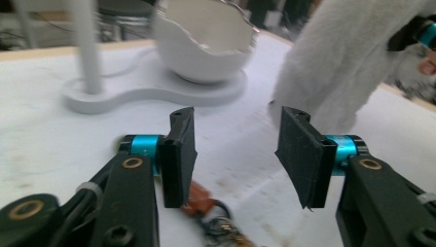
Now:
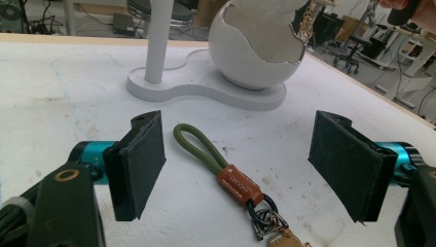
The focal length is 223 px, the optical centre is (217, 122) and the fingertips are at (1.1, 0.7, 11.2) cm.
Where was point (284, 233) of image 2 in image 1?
[237, 240]
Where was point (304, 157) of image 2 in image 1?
[269, 151]
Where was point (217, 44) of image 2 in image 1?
[161, 41]
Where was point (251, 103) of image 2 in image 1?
[207, 99]
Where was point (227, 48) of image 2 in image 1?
[171, 44]
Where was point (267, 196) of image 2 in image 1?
[220, 200]
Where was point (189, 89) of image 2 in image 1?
[137, 94]
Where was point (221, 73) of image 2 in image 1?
[173, 71]
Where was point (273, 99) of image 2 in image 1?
[231, 91]
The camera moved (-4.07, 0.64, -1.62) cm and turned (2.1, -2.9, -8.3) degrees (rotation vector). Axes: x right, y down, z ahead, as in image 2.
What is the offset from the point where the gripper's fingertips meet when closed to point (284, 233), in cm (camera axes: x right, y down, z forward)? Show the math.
Same point in image 1: (237, 240)
Lens distortion: small
With the camera's turn undone = (237, 240) rotated by (-2.1, 2.9, 8.3) degrees = (231, 254)
Disparity in x = 231 - 284 = -53 px
Pixels from centre = 231 - 217 = 14 px
Depth = (focal length * move right - pixels from centre * move ahead) / disparity = (223 * (-4.07) - 14 * (-1.62)) / (-53) = (-907.61 - (-22.68)) / (-53) = -884.93 / (-53) = 16.7 cm
Right of the camera = (x - centre x) * depth / focal length = (284 - 217) * 16.7 / 223 = 5.0 cm
Down from the camera = (y - centre y) * depth / focal length = (233 - 122) * 16.7 / 223 = 8.3 cm
Offset = (right, down, depth) - fingertips = (5.0, 8.3, 16.7) - (1.1, 0.7, 11.2) = (3.9, 7.6, 5.5) cm
Between the fingers? no
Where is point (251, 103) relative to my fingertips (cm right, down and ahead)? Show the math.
Same point in image 1: (207, 99)
Lens distortion: small
With the camera's turn undone = (207, 99) rotated by (-2.1, 2.9, 8.3) degrees = (221, 107)
Disparity in x = 221 - 251 = -30 px
Pixels from centre = 221 - 217 = 4 px
Depth = (focal length * move right - pixels from centre * move ahead) / disparity = (223 * (-4.07) - 4 * (-1.62)) / (-30) = (-907.61 - (-6.48)) / (-30) = -901.13 / (-30) = 30.0 cm
Right of the camera = (x - centre x) * depth / focal length = (251 - 217) * 30.0 / 223 = 4.6 cm
Down from the camera = (y - centre y) * depth / focal length = (103 - 122) * 30.0 / 223 = -2.6 cm
Offset = (right, down, depth) - fingertips = (4.6, -2.6, 30.0) - (1.1, 0.7, 11.2) = (3.5, -3.3, 18.8) cm
Between the fingers? no
